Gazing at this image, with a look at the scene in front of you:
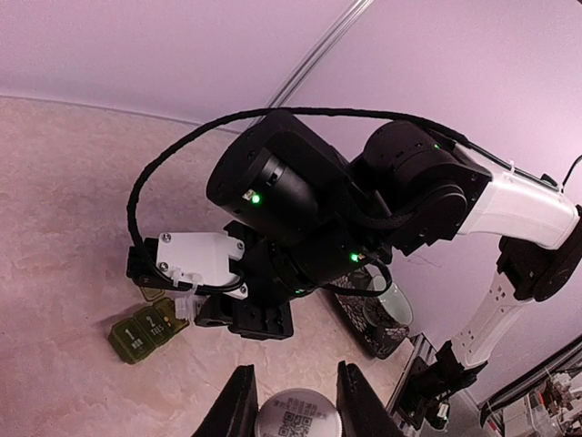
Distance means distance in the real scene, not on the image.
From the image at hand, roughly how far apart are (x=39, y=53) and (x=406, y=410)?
864 millimetres

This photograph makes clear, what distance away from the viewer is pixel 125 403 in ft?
0.76

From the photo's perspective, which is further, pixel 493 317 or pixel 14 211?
pixel 493 317

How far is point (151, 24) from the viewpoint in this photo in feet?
1.55

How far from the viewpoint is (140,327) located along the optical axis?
0.27m

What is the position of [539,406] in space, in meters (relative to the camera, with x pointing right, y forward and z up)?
(0.702, 0.607, -0.530)

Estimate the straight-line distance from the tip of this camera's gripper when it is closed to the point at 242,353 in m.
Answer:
0.30

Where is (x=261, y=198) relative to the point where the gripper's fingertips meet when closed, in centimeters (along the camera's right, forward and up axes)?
(-1.8, 8.5, 6.2)

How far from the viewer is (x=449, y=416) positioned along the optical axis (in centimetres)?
53.7

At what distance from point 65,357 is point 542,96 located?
0.93 metres

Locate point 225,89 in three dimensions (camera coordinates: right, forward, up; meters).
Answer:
(-0.163, 0.739, 0.319)

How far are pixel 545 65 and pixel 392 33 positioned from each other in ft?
1.31

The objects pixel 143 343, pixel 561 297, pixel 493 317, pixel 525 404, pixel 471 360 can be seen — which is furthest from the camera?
pixel 525 404

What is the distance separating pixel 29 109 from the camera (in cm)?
37.0

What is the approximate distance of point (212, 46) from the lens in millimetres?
609

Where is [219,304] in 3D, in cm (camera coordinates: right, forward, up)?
(-5.9, 25.0, -6.9)

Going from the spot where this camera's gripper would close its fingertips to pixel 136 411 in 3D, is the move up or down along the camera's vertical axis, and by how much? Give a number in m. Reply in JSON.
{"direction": "down", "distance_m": 0.123}

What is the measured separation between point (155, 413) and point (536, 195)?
0.40 metres

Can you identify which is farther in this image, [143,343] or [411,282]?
[411,282]

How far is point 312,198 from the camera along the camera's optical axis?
191mm

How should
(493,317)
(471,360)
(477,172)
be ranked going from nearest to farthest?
(477,172) < (493,317) < (471,360)

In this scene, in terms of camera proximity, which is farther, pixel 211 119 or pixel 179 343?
pixel 211 119

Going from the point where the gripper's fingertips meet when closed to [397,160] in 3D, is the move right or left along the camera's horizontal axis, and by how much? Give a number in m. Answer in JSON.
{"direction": "right", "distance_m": 0.064}

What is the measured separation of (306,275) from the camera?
0.23 metres

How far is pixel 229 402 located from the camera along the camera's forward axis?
7.1 centimetres

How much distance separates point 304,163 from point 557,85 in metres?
0.74

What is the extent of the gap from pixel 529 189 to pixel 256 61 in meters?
0.69
